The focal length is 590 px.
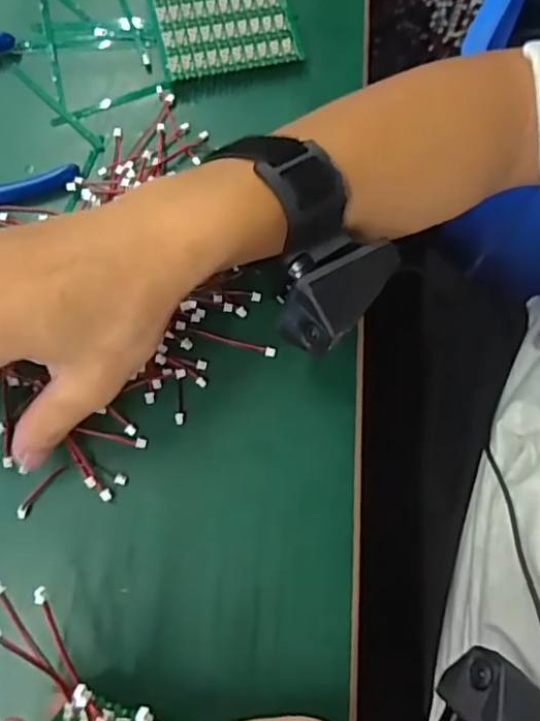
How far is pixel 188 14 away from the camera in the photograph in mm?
338

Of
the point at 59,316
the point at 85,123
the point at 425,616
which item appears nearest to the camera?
the point at 59,316

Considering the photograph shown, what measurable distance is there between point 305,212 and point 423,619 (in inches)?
13.62

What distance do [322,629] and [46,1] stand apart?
38.1 centimetres

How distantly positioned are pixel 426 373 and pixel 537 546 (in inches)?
7.10

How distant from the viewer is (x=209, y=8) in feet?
1.113

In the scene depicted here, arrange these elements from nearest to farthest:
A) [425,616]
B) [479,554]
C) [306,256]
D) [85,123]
[306,256], [85,123], [479,554], [425,616]

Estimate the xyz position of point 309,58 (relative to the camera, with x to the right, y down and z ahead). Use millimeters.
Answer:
(23, -184, 340)

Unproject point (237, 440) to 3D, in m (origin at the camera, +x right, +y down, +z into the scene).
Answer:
(-0.015, 0.036, 0.289)

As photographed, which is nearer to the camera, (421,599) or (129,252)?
(129,252)

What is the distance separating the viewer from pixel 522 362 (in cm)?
44.7

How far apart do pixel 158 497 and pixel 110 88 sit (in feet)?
0.769

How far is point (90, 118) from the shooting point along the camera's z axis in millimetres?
333

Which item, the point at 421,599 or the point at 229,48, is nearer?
the point at 229,48

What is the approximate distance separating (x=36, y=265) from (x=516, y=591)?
1.056ft

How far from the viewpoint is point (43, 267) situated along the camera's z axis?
21.7 centimetres

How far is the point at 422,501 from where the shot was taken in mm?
496

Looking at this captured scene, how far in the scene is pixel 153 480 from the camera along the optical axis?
0.286m

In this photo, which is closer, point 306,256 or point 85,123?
point 306,256

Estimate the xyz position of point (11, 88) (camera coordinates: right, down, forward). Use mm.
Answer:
(-151, -162, 338)

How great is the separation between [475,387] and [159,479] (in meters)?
0.317

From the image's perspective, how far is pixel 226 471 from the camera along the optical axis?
0.936 ft

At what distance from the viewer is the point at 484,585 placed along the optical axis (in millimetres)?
380
